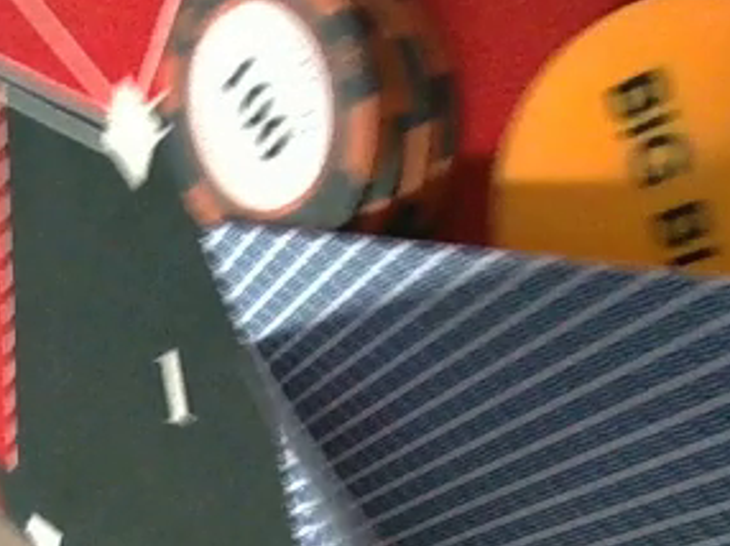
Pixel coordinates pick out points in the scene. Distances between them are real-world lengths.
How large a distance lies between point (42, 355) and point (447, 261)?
0.12m

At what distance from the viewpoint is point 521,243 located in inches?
4.61

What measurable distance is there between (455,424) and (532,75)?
4.4 cm

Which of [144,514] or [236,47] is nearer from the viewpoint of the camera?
[236,47]

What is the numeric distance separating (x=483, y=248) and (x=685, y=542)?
4.3 cm

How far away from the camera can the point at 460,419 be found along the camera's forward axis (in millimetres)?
126

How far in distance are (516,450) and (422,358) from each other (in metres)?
0.02

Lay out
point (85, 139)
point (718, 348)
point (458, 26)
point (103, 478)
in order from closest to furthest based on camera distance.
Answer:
point (718, 348), point (458, 26), point (85, 139), point (103, 478)

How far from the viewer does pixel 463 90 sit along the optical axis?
0.12 metres

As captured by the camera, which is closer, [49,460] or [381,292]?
[381,292]

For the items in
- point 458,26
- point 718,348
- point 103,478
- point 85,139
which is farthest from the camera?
point 103,478

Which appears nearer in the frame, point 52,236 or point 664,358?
point 664,358

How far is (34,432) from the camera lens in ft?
0.73

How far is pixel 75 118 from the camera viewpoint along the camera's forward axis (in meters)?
0.18

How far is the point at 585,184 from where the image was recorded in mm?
110

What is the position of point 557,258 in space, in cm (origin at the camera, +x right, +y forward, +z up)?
(2.1, 10.9, 0.1)

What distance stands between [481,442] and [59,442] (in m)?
0.12

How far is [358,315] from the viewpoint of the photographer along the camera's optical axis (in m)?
0.13

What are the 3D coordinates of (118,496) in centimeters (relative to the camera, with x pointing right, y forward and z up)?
(-5.1, 20.2, -4.6)

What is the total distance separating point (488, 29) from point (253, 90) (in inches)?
1.21

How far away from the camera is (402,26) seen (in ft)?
0.40

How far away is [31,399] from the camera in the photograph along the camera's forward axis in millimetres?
219

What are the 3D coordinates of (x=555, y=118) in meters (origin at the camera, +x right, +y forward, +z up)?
(0.021, 0.112, 0.017)
